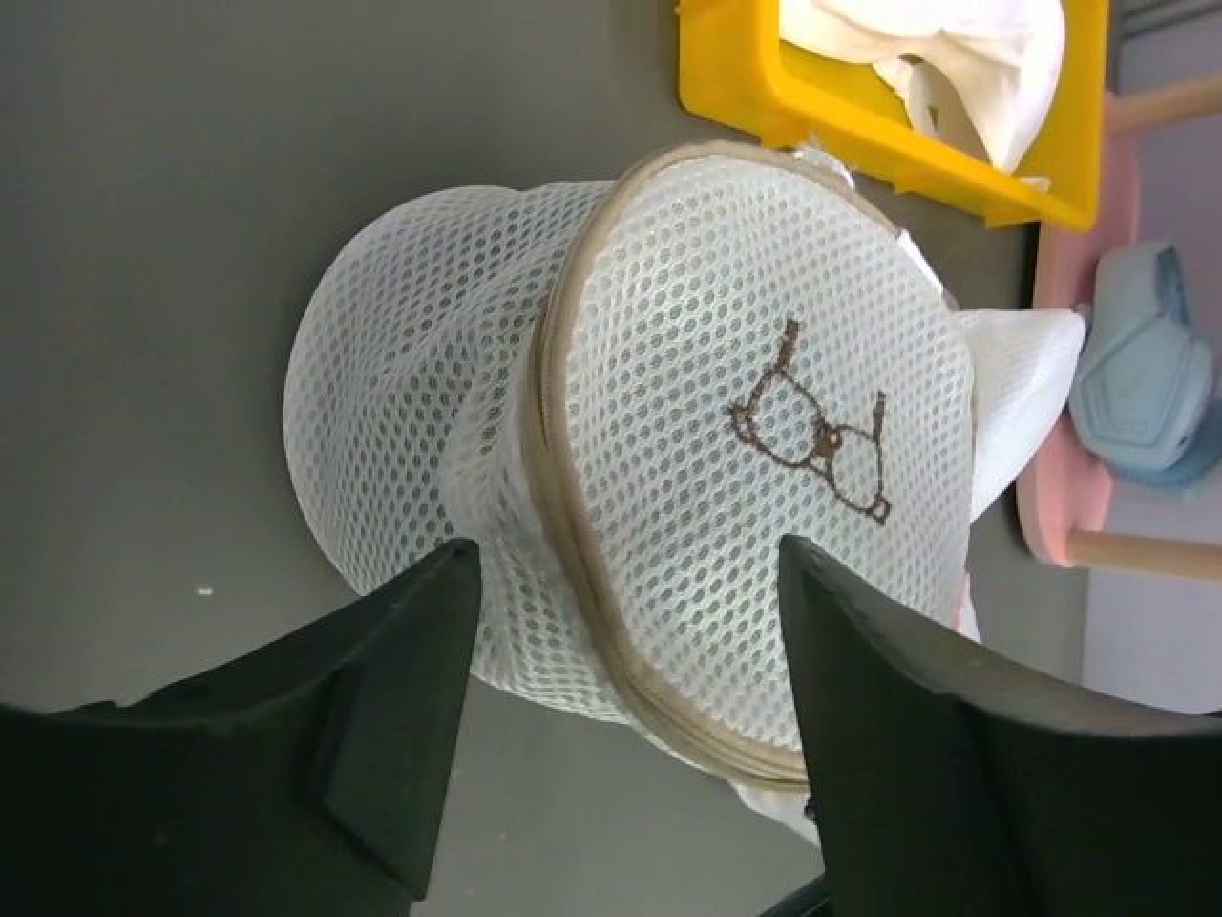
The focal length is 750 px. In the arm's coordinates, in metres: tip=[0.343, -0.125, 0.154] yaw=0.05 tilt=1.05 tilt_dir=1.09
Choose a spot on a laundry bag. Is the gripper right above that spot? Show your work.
Laundry bag: pixel (690, 362)
Where the gripper would land: (613, 553)
Error right in the picture ≈ 0.021 m
Error up in the picture ≈ 0.040 m
Picture right, in the arm's axes = (cos(yaw), sin(yaw)) = (cos(0.05), sin(0.05)) = (0.999, 0.050)
Picture up, in the arm's axes = (-sin(yaw), cos(yaw)) = (-0.050, 0.999)
Move = error right × picture right + error up × picture up = 0.021 × (0.999, 0.050) + 0.040 × (-0.050, 0.999) = (0.019, 0.041) m
New position = tip + move = (0.343, -0.125) + (0.019, 0.041) = (0.362, -0.084) m
Length of the move = √(0.019² + 0.041²) = 0.045 m
Lined up (within 0.02 m)? 0.045 ≥ 0.02, so no
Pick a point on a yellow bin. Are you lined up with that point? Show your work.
Yellow bin: pixel (749, 81)
Where the gripper would land: (613, 553)
Error right in the picture ≈ 0.135 m
Error up in the picture ≈ 0.165 m
Picture right, in the arm's axes = (cos(yaw), sin(yaw)) = (cos(0.05), sin(0.05)) = (0.999, 0.050)
Picture up, in the arm's axes = (-sin(yaw), cos(yaw)) = (-0.050, 0.999)
Move = error right × picture right + error up × picture up = 0.135 × (0.999, 0.050) + 0.165 × (-0.050, 0.999) = (0.127, 0.172) m
New position = tip + move = (0.343, -0.125) + (0.127, 0.172) = (0.470, 0.047) m
Length of the move = √(0.127² + 0.172²) = 0.214 m
Lined up (within 0.02 m)? 0.214 ≥ 0.02, so no
